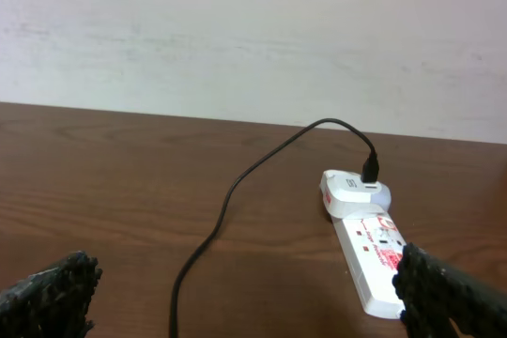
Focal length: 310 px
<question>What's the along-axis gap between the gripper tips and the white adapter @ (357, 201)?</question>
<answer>That'd be 20.9 centimeters.</answer>
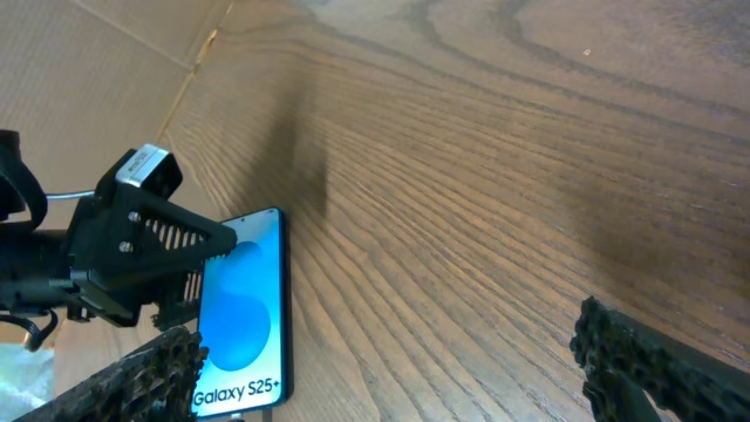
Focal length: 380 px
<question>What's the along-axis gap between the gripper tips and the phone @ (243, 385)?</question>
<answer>That'd be 12.2 centimeters.</answer>
